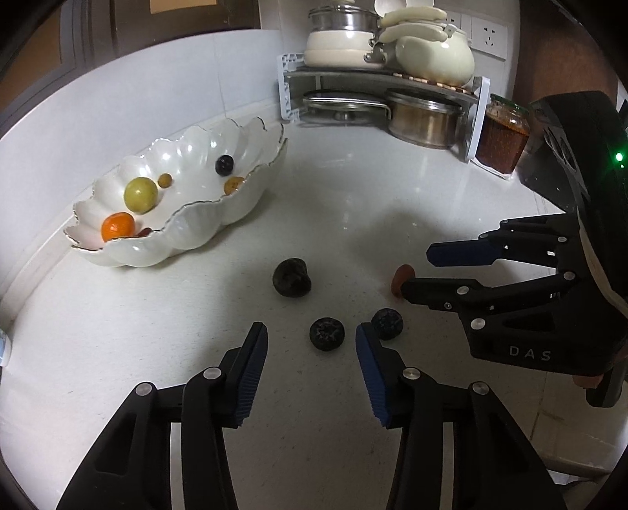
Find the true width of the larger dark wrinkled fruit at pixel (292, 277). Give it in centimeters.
roughly 2.6 centimeters
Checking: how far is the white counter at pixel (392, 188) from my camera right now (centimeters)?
roughly 27.6 centimeters
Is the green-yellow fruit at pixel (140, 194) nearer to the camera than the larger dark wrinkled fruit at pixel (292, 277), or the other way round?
the larger dark wrinkled fruit
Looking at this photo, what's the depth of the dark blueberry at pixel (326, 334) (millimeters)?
roughly 145 millimeters
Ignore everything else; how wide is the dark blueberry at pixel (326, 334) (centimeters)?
roughly 2.2 centimeters
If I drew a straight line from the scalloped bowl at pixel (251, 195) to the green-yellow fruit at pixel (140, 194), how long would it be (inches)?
roughly 6.7 inches
